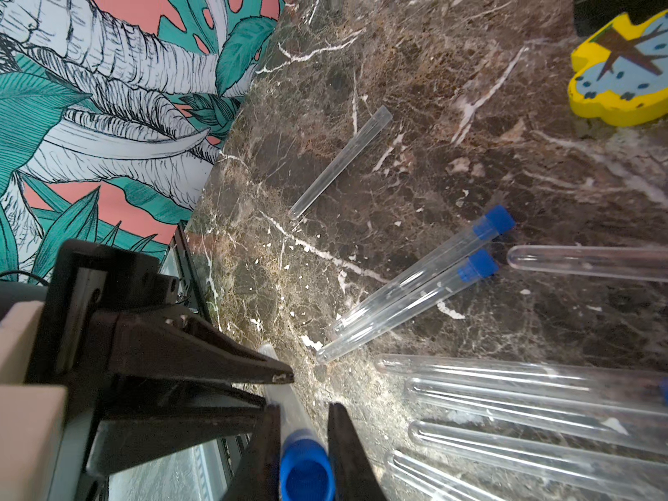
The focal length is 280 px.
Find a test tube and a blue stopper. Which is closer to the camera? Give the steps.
Test tube: pixel (377, 122), depth ≈ 27.0 cm
Blue stopper: pixel (305, 468), depth ≈ 8.2 cm
Comparison: 8.2 < 27.0
Closer to the camera: blue stopper
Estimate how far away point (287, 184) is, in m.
0.379
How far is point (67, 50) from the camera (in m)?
0.459
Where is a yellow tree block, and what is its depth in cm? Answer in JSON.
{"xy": [631, 79], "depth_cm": 14.3}
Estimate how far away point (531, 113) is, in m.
0.185
